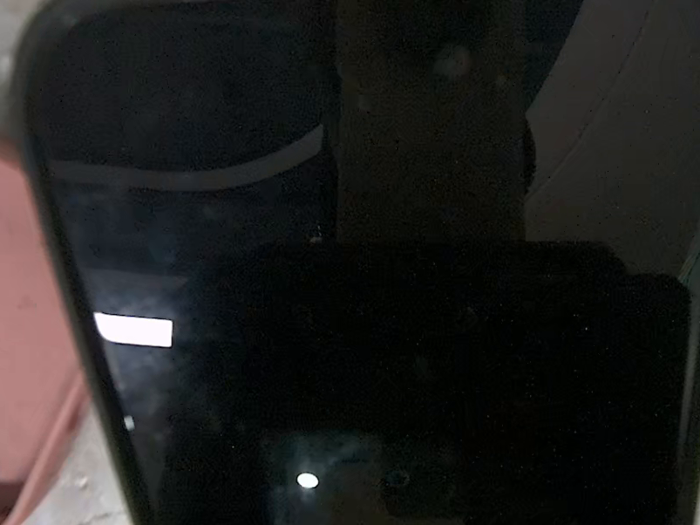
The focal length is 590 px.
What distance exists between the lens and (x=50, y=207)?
67mm

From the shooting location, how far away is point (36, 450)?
135mm

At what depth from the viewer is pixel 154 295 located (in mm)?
68

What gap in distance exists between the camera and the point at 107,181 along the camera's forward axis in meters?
0.065

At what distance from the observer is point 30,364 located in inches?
5.20

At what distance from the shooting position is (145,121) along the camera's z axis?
0.209 feet

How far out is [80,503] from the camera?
0.138m

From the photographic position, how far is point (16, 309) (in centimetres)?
13.0

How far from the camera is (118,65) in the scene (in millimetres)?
63
